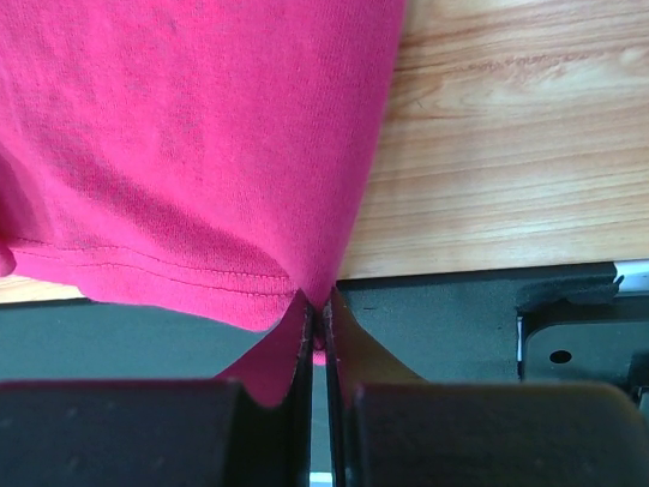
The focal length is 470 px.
point x=452, y=162 or point x=198, y=364 farther away: point x=198, y=364
point x=467, y=108 depth estimate: 10.9cm
measured depth of point x=13, y=205: 15.3cm
point x=113, y=305 z-depth: 17.7cm
measured distance point x=113, y=305 to point x=107, y=114: 8.2cm
